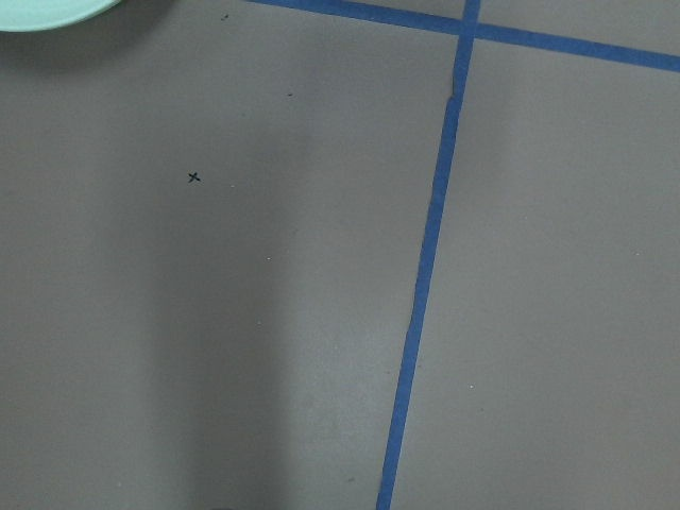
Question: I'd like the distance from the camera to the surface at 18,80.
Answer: Depth: 32.5 cm.

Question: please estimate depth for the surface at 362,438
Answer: Estimated at 35.2 cm.

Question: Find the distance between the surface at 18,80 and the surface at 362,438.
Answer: I'd say 33.9 cm.

